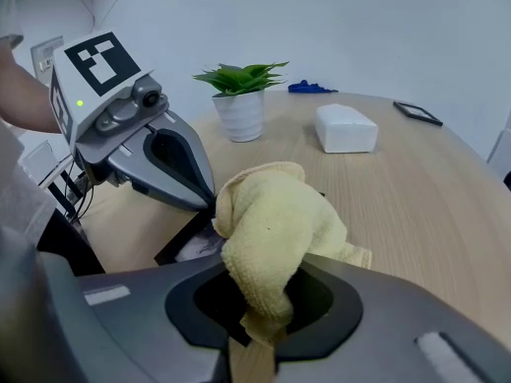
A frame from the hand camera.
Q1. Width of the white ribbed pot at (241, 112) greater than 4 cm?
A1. yes

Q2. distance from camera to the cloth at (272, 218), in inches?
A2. 3.0 in

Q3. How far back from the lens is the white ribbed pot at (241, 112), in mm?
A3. 261 mm

